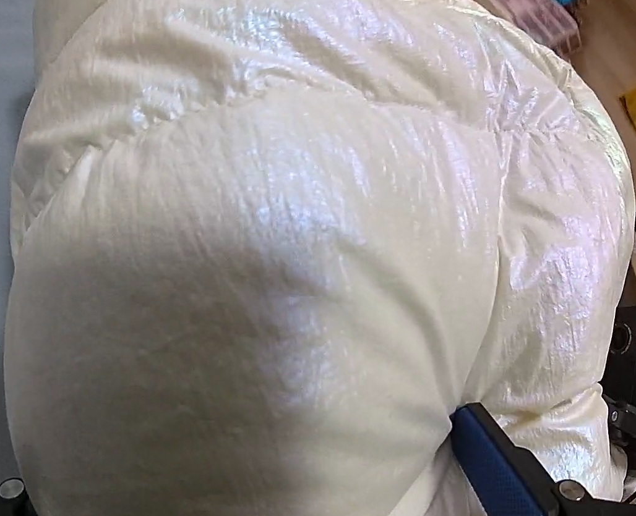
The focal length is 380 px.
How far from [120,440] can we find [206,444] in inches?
0.57

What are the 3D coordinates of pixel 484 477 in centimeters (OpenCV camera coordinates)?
(4.6, 5.6, 8.2)

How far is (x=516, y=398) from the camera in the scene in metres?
0.109

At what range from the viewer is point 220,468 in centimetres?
5.2

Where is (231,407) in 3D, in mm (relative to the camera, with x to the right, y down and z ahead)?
(-13, 23, 55)

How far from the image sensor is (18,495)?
2.01 inches

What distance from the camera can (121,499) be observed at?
4.7 cm

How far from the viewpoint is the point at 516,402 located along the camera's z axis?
0.359 feet

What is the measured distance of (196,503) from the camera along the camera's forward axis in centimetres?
5.0

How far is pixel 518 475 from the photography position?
69 mm

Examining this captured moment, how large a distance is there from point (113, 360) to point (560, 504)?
0.094 metres

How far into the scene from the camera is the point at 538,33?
0.820 meters

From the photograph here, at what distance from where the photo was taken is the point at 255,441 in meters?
0.054

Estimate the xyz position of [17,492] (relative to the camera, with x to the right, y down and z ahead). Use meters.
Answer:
(-0.066, 0.050, 0.052)

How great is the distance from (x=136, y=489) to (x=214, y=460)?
0.015m
